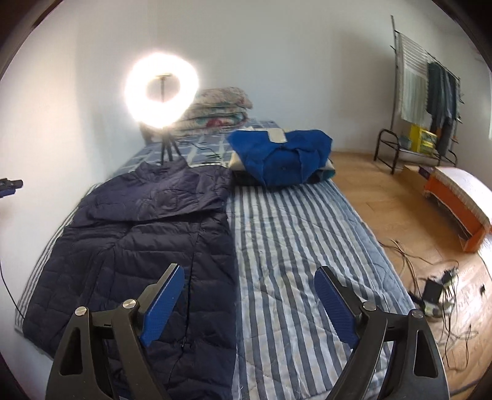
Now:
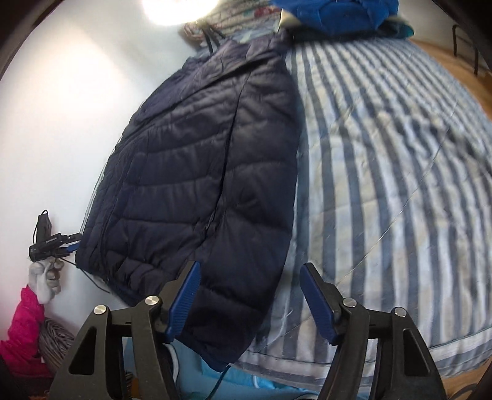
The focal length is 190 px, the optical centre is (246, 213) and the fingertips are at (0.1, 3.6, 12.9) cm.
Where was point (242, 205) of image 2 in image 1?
[207, 336]
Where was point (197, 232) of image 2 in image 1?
[178, 348]
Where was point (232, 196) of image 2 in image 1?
[199, 330]
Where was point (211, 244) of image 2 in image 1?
[192, 357]
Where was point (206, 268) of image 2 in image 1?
[193, 371]
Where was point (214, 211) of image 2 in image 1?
[185, 336]
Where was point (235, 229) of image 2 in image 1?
[205, 348]
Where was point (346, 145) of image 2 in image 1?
[264, 298]
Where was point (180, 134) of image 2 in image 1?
[146, 266]
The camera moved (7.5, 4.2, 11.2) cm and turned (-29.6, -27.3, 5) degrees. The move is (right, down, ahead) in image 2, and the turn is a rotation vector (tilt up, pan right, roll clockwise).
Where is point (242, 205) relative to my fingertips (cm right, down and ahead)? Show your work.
Same point in image 1: (207, 336)
Lens distortion: too large to triangulate
Depth by eye: about 14.3 cm
Right of the camera = (x - centre x) * depth / focal length = (242 - 246) * 14.3 / 190 = -0.3 cm
Down from the camera = (y - centre y) * depth / focal length = (205 - 213) * 14.3 / 190 = -0.6 cm
Offset = (right, down, depth) - fingertips = (-0.3, -0.6, 14.3) - (0.1, 3.6, 12.9) = (-0.4, -4.2, 1.4) cm
Between the fingers? no
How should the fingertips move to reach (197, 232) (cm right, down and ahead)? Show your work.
Same point in image 1: (178, 348)
Lens distortion: too large to triangulate
Depth by eye: about 16.5 cm
Right of the camera: about -4.4 cm
Down from the camera: about 1.7 cm
Offset = (right, down, depth) - fingertips = (-4.4, 1.7, 16.5) - (0.1, 3.6, 12.9) = (-4.5, -1.9, 3.6) cm
Between the fingers? no
